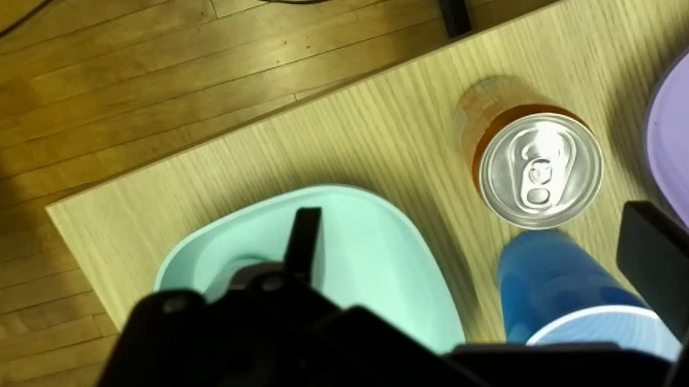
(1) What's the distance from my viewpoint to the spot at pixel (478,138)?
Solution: 25.9cm
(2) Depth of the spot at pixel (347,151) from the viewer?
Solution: 35.4cm
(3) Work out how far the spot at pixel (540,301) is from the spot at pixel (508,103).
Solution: 10.0cm
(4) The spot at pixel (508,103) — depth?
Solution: 26.3cm
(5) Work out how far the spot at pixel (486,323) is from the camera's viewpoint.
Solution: 38.4cm
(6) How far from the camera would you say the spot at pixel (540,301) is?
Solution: 27.6cm
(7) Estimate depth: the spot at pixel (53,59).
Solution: 109.4cm
